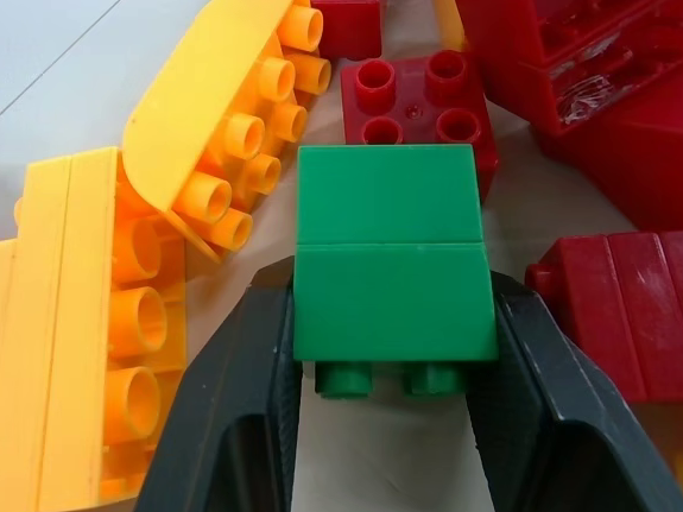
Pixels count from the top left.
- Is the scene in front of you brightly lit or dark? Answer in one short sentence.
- The scene is brightly lit.
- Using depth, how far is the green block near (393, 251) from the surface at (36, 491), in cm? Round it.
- Best guess: 7cm.
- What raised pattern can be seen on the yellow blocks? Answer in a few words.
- Rows of hollow round studs
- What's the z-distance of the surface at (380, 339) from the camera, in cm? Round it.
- Around 7cm.
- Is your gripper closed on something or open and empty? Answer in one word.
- Closed
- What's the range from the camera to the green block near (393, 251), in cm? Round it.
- Roughly 8cm from the viewpoint.
